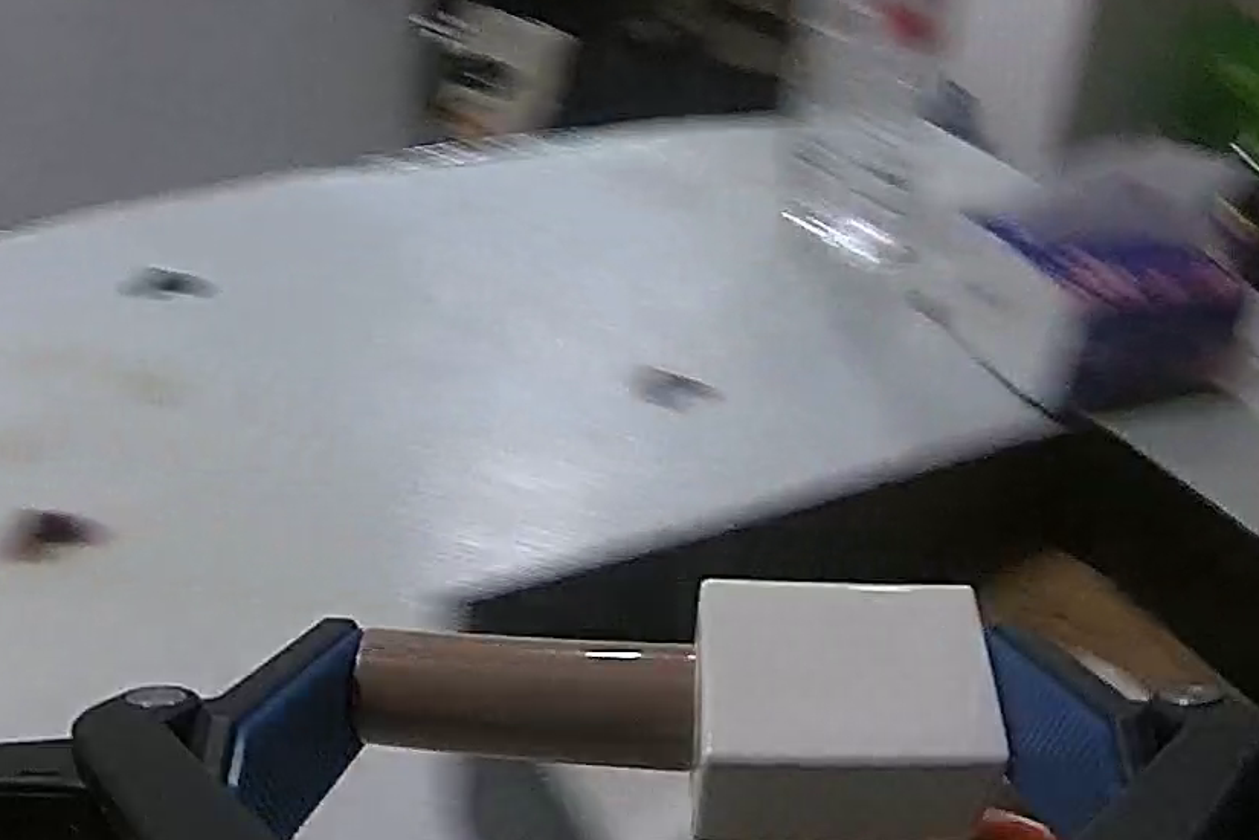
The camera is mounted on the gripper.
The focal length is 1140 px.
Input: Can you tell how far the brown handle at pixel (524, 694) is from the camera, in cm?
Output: About 12.7 centimeters.
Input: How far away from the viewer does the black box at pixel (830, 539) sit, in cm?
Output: About 27.4 centimeters.
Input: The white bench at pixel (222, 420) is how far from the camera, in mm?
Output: About 376 millimeters.
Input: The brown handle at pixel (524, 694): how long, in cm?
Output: About 3.9 centimeters.
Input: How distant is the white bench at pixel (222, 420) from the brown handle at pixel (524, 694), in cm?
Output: About 28.7 centimeters.
